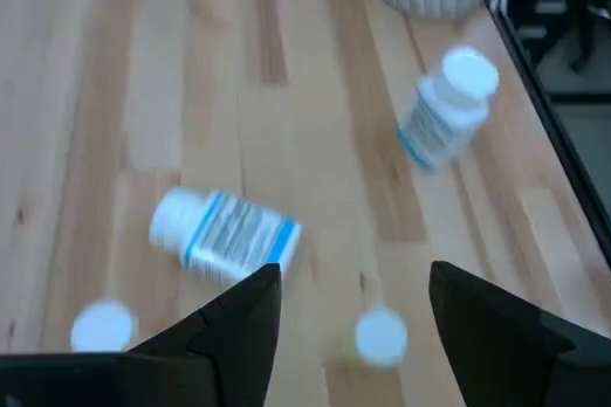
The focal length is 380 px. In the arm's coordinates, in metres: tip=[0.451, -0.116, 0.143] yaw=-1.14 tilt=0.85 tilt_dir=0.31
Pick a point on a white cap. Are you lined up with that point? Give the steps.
White cap: at (380, 335)
Where the gripper would land if it went straight down: (306, 355)
Error right in the picture ≈ 0.031 m
Error up in the picture ≈ 0.001 m
Picture right, in the arm's axes = (cos(yaw), sin(yaw)) = (cos(-1.14), sin(-1.14)) = (0.418, -0.909)
Picture up, in the arm's axes = (-sin(yaw), cos(yaw)) = (0.909, 0.418)
Move = error right × picture right + error up × picture up = 0.031 × (0.418, -0.909) + 0.001 × (0.909, 0.418) = (0.014, -0.028) m
New position = tip + move = (0.451, -0.116) + (0.014, -0.028) = (0.465, -0.144) m
Length of the move = √(0.014² + (-0.028)²) = 0.031 m
Lined up (within 0.02 m)? 0.031 ≥ 0.02, so no
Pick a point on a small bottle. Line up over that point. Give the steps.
Small bottle: at (448, 115)
Where the gripper would land if it went straight down: (306, 355)
Error right in the picture ≈ 0.087 m
Error up in the picture ≈ 0.145 m
Picture right, in the arm's axes = (cos(yaw), sin(yaw)) = (cos(-1.14), sin(-1.14)) = (0.418, -0.909)
Picture up, in the arm's axes = (-sin(yaw), cos(yaw)) = (0.909, 0.418)
Move = error right × picture right + error up × picture up = 0.087 × (0.418, -0.909) + 0.145 × (0.909, 0.418) = (0.168, -0.018) m
New position = tip + move = (0.451, -0.116) + (0.168, -0.018) = (0.619, -0.134) m
Length of the move = √(0.168² + (-0.018)²) = 0.169 m
Lined up to begin with (within 0.02 m)? 0.169 ≥ 0.02, so no
